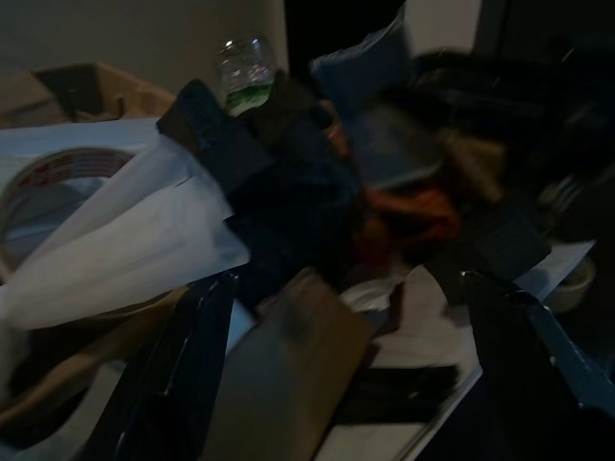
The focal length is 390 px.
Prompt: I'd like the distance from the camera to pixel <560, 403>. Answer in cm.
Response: 6.6 centimetres.

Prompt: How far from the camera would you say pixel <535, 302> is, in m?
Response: 0.082 metres.

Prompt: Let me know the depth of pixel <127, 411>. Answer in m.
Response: 0.063 metres.

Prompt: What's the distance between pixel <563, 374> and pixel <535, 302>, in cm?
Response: 1.9 centimetres.

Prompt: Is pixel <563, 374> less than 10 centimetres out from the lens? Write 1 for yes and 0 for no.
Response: 1

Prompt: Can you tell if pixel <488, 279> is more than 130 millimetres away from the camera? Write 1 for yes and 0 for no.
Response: 0

